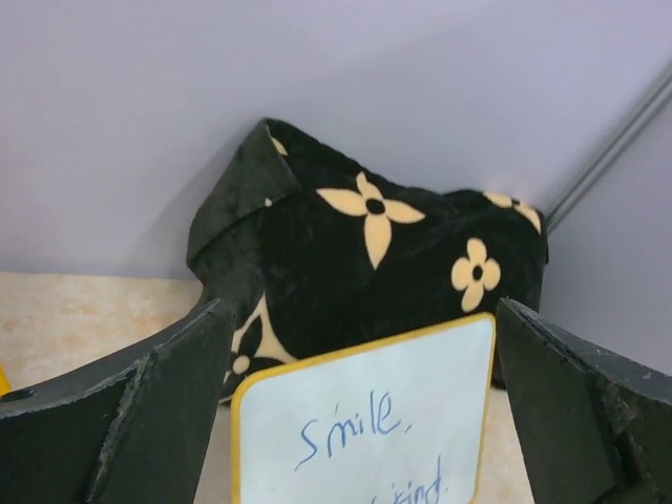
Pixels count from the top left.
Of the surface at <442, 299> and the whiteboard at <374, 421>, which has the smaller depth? the whiteboard at <374, 421>
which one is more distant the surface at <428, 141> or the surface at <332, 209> the surface at <428, 141>
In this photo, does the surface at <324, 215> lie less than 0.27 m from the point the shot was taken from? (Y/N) N
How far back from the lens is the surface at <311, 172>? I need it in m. 0.606 m
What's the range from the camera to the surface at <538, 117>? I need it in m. 0.748 m
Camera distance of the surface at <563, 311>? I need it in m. 0.907 m
